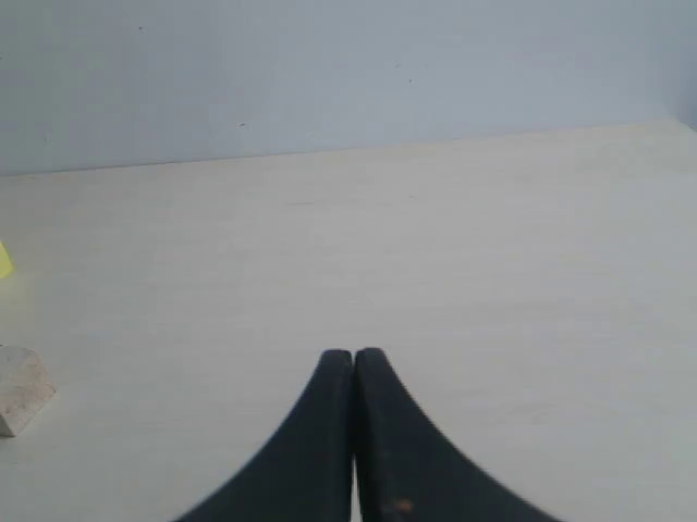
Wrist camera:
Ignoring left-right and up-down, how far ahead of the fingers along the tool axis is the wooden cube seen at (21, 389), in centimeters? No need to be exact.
19 centimeters

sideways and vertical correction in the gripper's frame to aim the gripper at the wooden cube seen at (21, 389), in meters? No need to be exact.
0.20 meters to the left / 0.13 meters down

